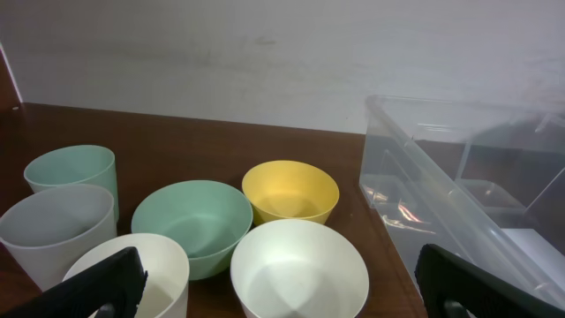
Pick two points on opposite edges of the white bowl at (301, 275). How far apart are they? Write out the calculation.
True span ≈ 11.6 cm
Edges: (230, 268), (366, 268)
Span in the image = 366 − 230 = 136 px
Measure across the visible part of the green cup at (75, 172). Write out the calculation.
True span ≈ 8.1 cm
Edges: (37, 158), (116, 187)
Span in the image = √((116 − 37)² + (187 − 158)²) = 84 px
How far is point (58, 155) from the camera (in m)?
0.299
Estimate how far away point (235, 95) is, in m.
0.595
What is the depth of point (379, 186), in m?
0.372
